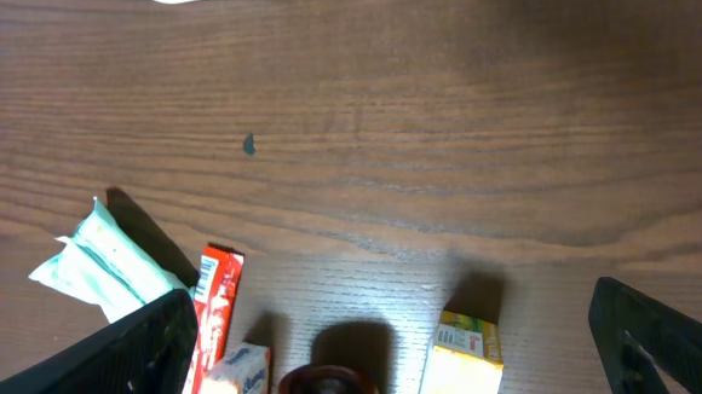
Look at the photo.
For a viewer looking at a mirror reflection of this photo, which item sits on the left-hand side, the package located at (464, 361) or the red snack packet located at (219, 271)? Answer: the package
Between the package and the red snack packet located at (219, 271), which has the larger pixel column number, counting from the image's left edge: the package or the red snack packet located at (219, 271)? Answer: the package
